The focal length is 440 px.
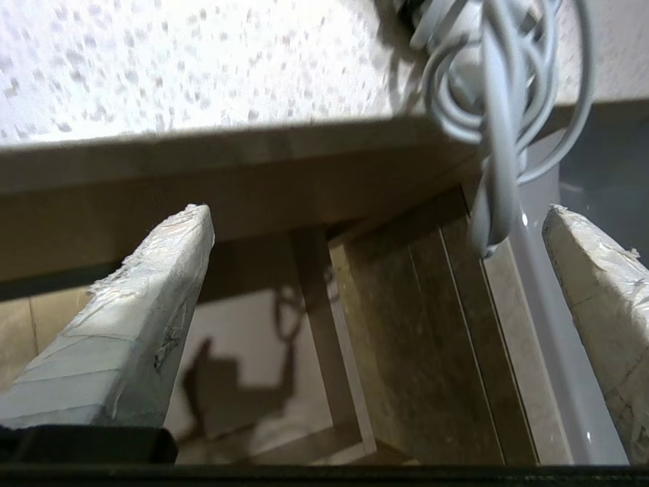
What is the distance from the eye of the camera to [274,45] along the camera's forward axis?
6.21 inches

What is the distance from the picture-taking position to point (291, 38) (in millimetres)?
160

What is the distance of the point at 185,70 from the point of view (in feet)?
0.471

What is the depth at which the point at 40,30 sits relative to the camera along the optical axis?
128mm

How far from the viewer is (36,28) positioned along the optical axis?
12.8 cm

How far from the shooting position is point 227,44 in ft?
0.492

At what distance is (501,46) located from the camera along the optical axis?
10.3 cm

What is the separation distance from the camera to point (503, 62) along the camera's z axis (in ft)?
0.339

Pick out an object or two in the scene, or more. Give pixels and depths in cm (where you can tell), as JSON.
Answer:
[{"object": "speckled table", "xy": [147, 67], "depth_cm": 13.9}, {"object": "hair dryer", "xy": [458, 27]}]
